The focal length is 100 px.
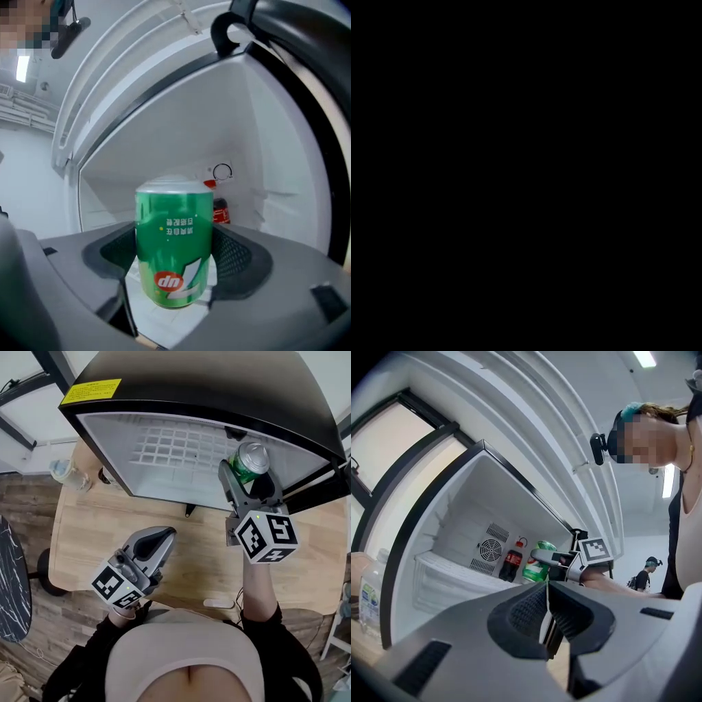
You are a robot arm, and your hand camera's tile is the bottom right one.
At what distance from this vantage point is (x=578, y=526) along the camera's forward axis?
1.334m

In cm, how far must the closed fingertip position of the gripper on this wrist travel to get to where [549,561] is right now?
11.9

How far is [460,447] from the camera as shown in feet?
2.441

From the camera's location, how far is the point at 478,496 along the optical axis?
31.5 centimetres

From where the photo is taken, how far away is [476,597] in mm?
318

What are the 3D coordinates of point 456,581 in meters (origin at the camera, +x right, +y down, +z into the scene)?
(-0.234, 0.178, 0.293)

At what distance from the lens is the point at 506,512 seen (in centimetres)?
36.6

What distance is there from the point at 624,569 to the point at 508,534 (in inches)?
116.30

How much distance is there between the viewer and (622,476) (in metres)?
1.525

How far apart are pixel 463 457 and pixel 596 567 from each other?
0.349 metres

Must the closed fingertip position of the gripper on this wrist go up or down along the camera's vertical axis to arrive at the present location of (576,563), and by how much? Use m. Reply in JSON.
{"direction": "down", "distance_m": 0.021}

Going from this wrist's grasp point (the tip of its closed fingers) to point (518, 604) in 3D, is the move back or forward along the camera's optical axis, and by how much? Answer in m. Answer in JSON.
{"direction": "back", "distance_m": 0.043}

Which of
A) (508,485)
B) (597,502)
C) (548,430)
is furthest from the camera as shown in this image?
(597,502)

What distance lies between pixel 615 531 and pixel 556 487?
142.5cm

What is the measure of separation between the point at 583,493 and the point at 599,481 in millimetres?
237

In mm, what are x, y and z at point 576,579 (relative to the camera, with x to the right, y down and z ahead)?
(95, 105, 174)

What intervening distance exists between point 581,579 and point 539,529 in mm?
244

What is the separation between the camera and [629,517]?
2.138 metres

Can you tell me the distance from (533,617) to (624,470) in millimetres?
2671

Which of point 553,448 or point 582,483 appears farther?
point 582,483

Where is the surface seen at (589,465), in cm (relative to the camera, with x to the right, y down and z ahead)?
(54.6, -55.9, 73.3)

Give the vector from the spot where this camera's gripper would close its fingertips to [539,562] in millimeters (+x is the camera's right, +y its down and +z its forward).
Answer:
(3, 34, 136)

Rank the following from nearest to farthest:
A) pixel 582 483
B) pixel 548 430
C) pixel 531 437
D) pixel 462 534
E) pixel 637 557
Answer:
pixel 462 534, pixel 548 430, pixel 531 437, pixel 582 483, pixel 637 557

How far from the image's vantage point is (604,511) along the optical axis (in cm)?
113.8

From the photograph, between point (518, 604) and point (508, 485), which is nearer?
point (518, 604)

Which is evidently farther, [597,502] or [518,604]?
[597,502]

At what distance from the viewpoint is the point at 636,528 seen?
1.877m
